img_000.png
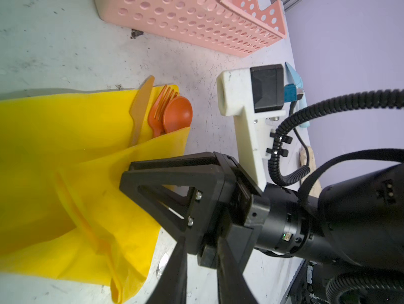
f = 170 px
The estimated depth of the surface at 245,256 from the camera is 11.4 cm.
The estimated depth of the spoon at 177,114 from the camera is 19.9 cm.
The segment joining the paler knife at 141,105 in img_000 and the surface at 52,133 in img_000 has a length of 7.6 cm.
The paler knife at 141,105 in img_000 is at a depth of 17.9 cm.
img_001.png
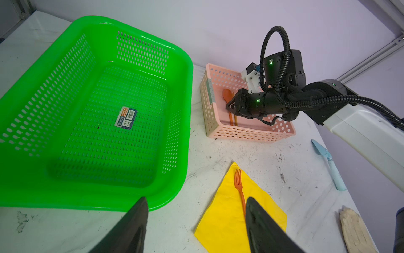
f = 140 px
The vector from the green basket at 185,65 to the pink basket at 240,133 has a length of 23.2 cm.
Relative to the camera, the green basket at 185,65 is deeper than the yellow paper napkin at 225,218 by 6.1 cm.
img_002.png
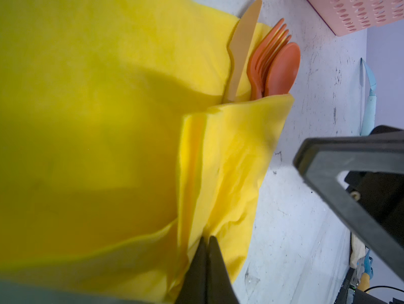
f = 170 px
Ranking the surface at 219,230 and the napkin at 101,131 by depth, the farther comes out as the surface at 219,230.
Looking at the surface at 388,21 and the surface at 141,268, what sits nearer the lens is the surface at 141,268.
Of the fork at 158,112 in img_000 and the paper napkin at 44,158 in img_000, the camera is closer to the paper napkin.
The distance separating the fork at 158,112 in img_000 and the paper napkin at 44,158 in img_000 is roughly 10.3 cm.
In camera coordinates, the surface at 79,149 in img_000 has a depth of 14.2 cm.
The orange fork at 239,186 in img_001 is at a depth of 37.1 cm.
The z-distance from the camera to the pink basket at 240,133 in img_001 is 40.7 cm.
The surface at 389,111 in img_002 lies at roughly 50.1 cm from the camera.
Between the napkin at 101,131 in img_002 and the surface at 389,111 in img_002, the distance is 76.4 cm.
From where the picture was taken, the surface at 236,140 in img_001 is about 44.7 cm away.
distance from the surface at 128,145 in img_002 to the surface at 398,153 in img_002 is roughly 11.3 cm
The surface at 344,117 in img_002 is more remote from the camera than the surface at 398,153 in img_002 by 26.5 cm.
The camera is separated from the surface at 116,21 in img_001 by 34.5 cm.
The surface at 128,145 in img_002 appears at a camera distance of 7.0 cm.
